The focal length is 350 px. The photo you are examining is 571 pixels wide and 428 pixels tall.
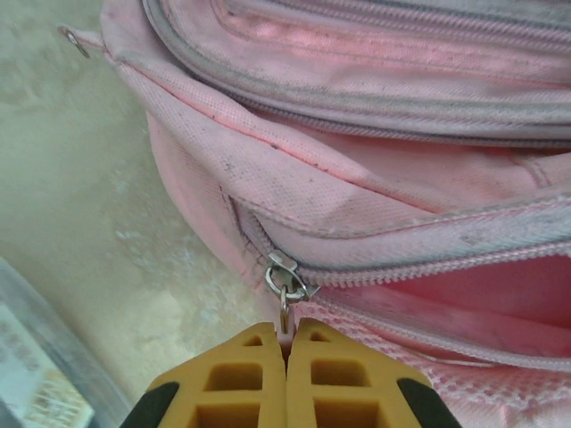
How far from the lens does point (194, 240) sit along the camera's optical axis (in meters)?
0.17

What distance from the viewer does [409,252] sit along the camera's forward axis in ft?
0.28

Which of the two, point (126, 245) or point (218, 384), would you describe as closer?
point (218, 384)

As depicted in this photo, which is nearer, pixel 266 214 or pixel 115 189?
pixel 266 214

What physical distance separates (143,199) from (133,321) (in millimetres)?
59

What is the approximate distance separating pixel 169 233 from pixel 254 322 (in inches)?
2.40

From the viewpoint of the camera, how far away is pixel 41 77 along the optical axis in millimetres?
179

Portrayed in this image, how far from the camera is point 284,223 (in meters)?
0.09

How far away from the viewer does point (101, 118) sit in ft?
0.59

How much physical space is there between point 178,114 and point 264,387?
0.07 m

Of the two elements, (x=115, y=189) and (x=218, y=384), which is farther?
(x=115, y=189)

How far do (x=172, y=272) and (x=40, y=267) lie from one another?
0.06 meters

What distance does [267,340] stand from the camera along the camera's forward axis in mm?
81

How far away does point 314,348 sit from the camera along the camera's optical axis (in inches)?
2.98

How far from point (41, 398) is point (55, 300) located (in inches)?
1.63

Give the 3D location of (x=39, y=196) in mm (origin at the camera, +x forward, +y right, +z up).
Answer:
(170, -119, 9)

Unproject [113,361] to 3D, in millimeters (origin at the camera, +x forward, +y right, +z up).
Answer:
(162, -79, -69)

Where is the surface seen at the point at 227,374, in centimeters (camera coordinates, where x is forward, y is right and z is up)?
(7.3, -1.1, -3.4)

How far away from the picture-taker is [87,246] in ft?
0.55

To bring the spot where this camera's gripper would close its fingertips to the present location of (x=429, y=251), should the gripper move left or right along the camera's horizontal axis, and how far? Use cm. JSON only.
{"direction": "right", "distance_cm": 3.4}

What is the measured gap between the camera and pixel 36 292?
0.529 feet

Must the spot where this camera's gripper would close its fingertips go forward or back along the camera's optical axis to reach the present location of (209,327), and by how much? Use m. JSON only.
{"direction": "forward", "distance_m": 0.077}

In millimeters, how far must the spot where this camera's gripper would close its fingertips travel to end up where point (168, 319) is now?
95

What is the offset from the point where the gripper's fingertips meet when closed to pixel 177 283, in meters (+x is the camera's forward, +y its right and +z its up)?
(0.078, -0.053, 0.001)

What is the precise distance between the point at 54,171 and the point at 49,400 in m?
0.10
